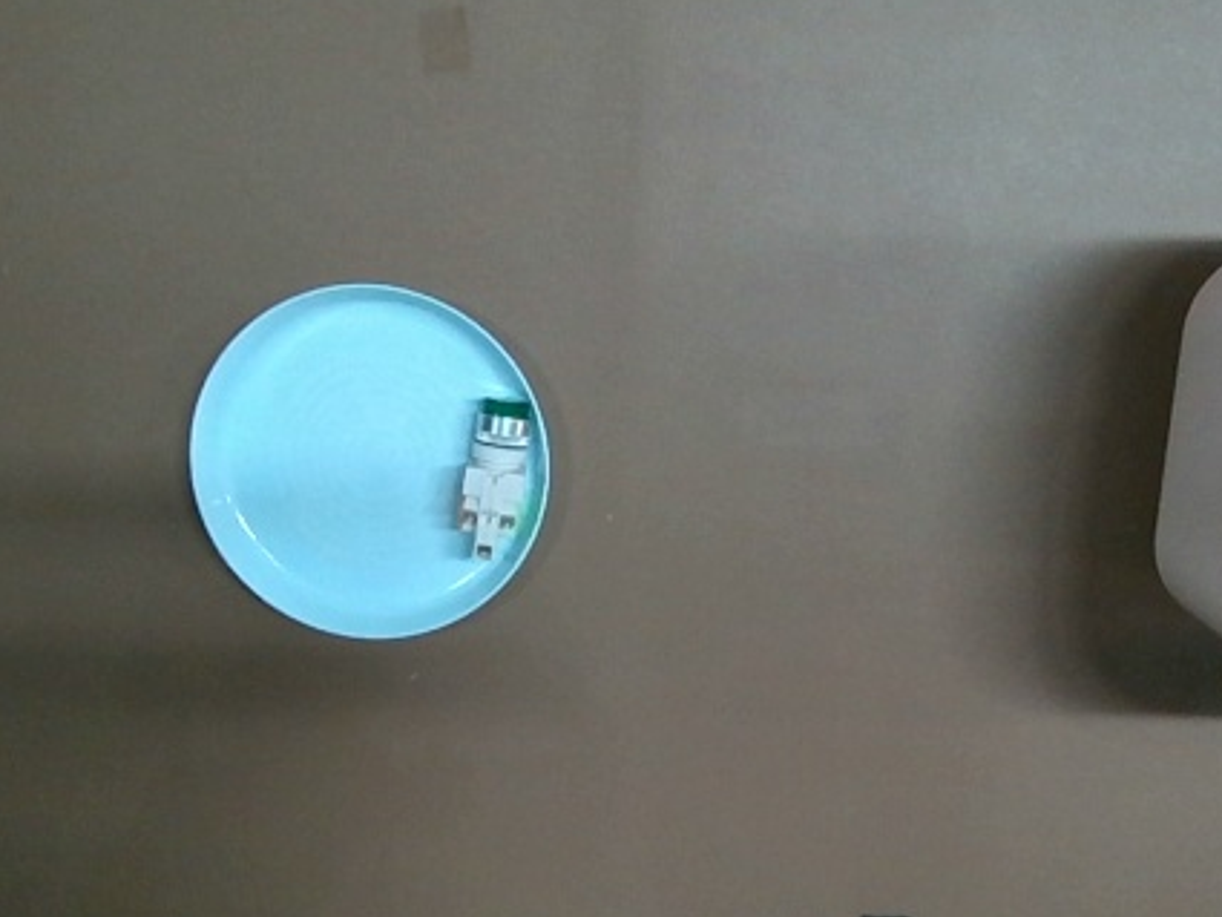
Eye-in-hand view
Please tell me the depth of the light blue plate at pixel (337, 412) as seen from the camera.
Around 58.1 centimeters.
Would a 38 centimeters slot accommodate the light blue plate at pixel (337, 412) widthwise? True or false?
True.
